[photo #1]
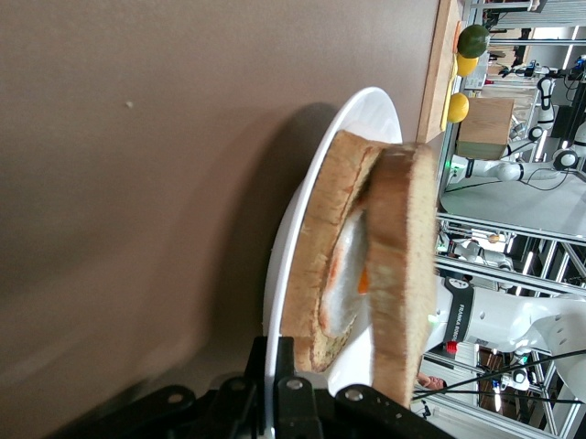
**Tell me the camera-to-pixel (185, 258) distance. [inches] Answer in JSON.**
{"answer_in": 4.9}

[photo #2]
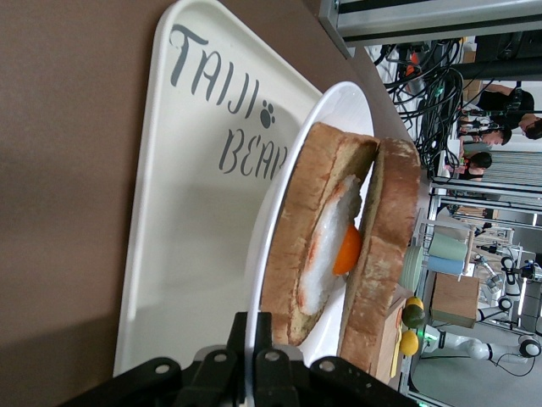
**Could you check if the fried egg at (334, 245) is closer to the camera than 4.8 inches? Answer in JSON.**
{"answer": false}

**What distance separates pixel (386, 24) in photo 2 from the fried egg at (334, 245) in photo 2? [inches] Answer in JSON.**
{"answer_in": 8.5}

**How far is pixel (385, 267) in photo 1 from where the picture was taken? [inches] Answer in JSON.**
{"answer_in": 6.7}

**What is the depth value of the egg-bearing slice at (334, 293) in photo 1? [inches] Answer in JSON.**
{"answer_in": 7.1}

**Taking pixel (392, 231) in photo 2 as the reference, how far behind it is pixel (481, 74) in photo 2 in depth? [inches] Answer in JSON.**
{"answer_in": 25.0}

